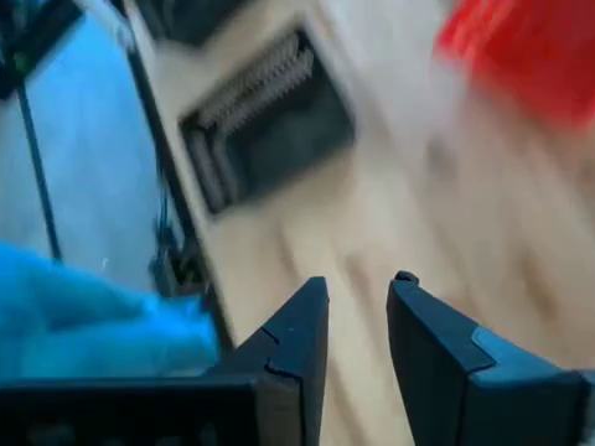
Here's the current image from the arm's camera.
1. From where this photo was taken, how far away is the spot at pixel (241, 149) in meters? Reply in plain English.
0.418 m or so.
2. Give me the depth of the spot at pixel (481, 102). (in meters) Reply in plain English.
Maybe 0.305 m.
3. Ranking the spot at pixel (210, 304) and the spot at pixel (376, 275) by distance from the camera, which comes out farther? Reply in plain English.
The spot at pixel (210, 304) is further away.
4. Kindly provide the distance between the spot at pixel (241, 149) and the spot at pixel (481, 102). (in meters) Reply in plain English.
I get 0.231 m.
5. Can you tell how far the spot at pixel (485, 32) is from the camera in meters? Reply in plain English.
Somewhere near 0.290 m.
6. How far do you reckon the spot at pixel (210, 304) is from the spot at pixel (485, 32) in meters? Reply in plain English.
I get 0.341 m.
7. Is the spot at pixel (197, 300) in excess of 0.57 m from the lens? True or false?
False.
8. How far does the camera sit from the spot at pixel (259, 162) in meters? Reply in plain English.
The camera is 0.404 m from the spot at pixel (259, 162).
